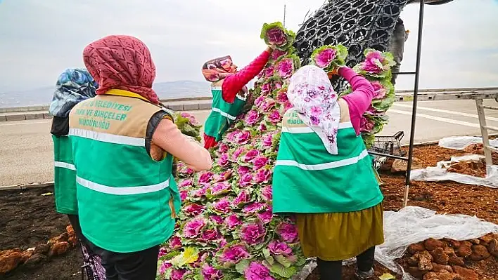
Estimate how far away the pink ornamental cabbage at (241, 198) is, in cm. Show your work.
Opposite edges: (248, 191), (236, 206)
Real size ≈ 12.2 cm
Apparent size = √((248 - 236)² + (206 - 191)²) = 19 px
Focal length ≈ 370 px
Distance = focal length · real size / apparent size = 370 · 12.2 / 19 = 237.6 cm
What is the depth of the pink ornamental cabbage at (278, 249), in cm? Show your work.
Opposite edges: (267, 246), (291, 249)
Real size ≈ 13.1 cm
Apparent size = √((291 - 267)² + (249 - 246)²) = 24 px
Distance = focal length · real size / apparent size = 370 · 13.1 / 24 = 202.0 cm
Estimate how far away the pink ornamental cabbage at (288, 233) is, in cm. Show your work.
Opposite edges: (276, 231), (297, 231)
Real size ≈ 11.1 cm
Apparent size = 297 - 276 = 21 px
Distance = focal length · real size / apparent size = 370 · 11.1 / 21 = 195.6 cm
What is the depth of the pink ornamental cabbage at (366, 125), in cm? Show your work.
Opposite edges: (364, 115), (364, 132)
Real size ≈ 10.2 cm
Apparent size = 132 - 115 = 17 px
Distance = focal length · real size / apparent size = 370 · 10.2 / 17 = 222.0 cm
